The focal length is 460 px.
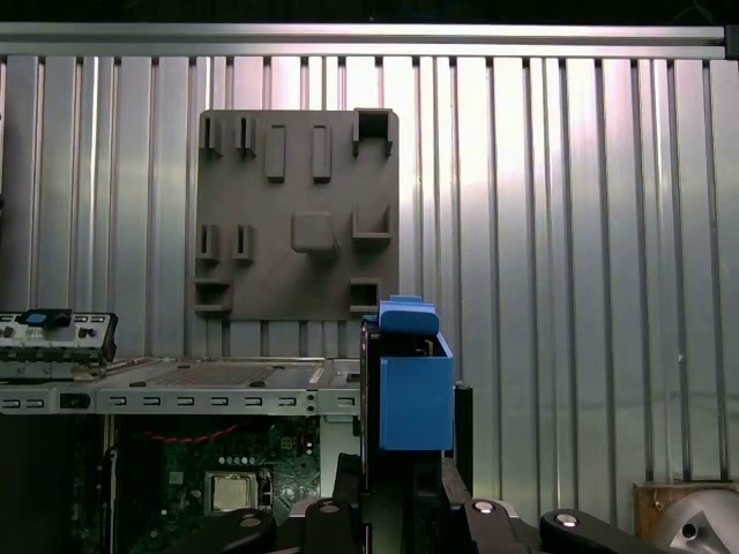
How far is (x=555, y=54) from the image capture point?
0.488 metres

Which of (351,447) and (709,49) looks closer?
(351,447)

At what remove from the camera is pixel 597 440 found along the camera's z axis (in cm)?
46.9

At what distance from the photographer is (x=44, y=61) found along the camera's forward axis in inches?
18.80

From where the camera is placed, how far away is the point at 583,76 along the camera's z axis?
48.9 centimetres

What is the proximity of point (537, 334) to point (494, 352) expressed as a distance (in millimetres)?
49

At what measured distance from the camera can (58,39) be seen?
47.7 cm

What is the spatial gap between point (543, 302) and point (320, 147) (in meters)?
0.280

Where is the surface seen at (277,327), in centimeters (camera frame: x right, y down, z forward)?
(-9.4, 4.5, 46.4)

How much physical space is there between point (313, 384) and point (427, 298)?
19.3cm

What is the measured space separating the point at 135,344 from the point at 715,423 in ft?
1.987

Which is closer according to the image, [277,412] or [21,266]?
[277,412]

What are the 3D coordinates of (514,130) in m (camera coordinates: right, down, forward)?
(0.154, -0.162, 0.484)

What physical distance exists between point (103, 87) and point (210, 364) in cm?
31.7

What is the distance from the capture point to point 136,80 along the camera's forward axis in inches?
18.74

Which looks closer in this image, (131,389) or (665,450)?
(131,389)

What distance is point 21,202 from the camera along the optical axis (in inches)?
18.39

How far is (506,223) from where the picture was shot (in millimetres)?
478

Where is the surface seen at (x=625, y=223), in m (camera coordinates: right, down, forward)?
(0.270, -0.063, 0.480)

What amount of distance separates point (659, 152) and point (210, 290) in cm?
49.0

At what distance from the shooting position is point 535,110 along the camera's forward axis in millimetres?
486
